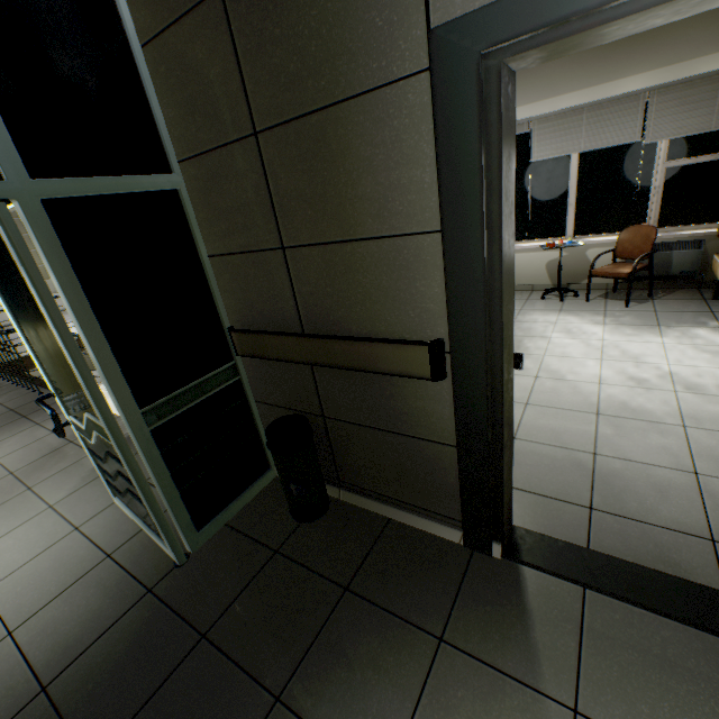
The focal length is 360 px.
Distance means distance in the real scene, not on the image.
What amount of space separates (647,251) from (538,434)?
3.57 m

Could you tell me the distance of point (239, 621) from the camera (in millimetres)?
1761

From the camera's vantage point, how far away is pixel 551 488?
7.18ft

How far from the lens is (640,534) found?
1834 millimetres

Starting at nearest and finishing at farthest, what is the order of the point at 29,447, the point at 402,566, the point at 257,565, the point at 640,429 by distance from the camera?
the point at 402,566
the point at 257,565
the point at 640,429
the point at 29,447

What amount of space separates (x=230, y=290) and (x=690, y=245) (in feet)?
18.7

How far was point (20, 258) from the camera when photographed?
1.41 metres

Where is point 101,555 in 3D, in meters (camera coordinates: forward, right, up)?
(2.28, -1.64, -1.25)

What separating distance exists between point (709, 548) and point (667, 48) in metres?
5.34

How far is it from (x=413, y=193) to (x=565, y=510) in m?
1.89

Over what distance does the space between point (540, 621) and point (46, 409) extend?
109 inches

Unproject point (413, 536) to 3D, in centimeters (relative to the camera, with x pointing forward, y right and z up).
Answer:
(204, 31, -100)

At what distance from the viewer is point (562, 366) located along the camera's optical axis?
3494 mm

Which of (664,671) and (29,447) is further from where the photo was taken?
(29,447)

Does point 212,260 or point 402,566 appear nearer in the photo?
point 402,566

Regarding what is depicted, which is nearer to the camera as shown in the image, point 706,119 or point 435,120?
point 435,120

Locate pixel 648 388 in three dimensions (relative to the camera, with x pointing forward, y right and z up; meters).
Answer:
(2.95, 2.37, -0.24)

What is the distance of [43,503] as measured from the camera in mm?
2863

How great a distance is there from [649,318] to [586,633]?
13.0 ft

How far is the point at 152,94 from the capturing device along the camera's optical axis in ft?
5.79

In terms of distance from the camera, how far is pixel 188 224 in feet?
6.57

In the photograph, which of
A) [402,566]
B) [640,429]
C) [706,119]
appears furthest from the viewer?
[706,119]

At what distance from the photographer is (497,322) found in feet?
4.43
